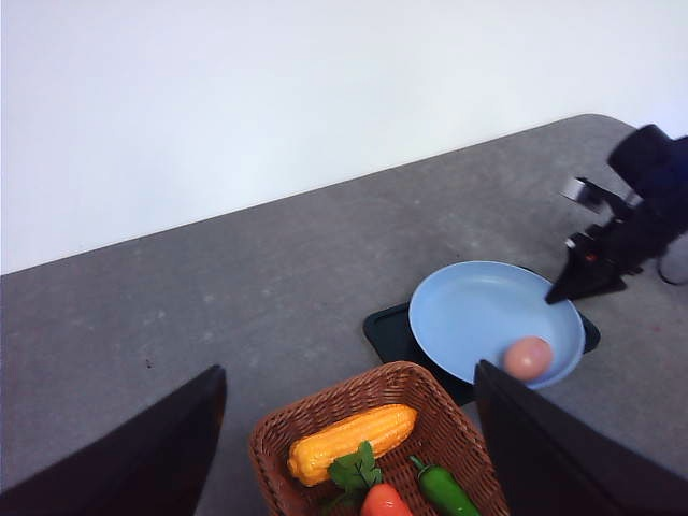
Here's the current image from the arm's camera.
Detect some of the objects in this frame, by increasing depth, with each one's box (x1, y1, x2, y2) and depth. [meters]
green chili pepper: [410, 456, 479, 516]; 0.443 m
yellow corn: [288, 404, 417, 486]; 0.477 m
brown wicker basket: [249, 361, 508, 516]; 0.484 m
pink round object: [503, 336, 554, 382]; 0.562 m
black tray: [363, 303, 601, 405]; 0.639 m
light blue plate: [410, 261, 585, 388]; 0.661 m

